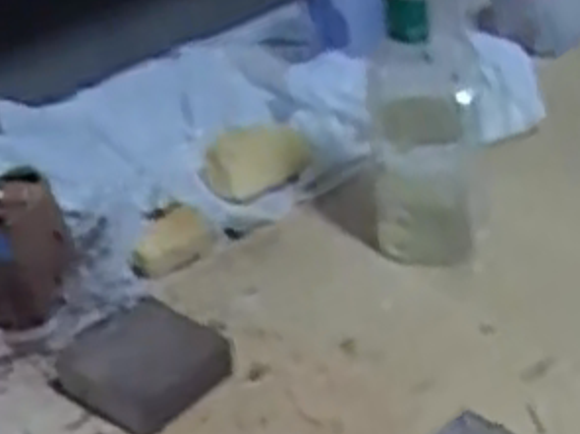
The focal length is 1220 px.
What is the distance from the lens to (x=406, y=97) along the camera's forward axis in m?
0.73

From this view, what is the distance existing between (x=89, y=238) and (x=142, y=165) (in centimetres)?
7.4

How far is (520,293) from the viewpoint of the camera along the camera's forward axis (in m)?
0.69

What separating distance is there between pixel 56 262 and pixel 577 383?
0.35 meters

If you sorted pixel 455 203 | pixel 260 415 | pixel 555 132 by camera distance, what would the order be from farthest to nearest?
pixel 555 132 > pixel 455 203 > pixel 260 415

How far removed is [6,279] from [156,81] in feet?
1.07

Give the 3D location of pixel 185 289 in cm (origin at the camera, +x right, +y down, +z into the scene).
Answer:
(-6.1, 4.3, 73.7)

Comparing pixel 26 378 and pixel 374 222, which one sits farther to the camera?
pixel 374 222

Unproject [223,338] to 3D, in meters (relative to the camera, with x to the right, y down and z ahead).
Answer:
(-0.037, 0.068, 0.683)

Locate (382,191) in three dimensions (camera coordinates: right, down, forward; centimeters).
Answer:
(5.7, -1.6, 75.8)

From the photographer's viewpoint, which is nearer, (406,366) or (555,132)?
(406,366)

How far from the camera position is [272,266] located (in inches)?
30.02

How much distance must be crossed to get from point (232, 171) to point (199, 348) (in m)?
0.18

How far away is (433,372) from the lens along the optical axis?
65.8 centimetres

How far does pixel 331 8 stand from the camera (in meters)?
0.96

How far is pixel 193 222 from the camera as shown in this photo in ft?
2.61

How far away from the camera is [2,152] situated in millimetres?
991

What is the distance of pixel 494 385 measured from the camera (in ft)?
2.10

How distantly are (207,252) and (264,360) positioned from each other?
0.12 metres

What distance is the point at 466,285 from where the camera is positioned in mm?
704

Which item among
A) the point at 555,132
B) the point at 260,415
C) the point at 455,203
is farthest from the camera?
the point at 555,132

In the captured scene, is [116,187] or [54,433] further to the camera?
[116,187]

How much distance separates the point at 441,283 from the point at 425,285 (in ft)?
0.03
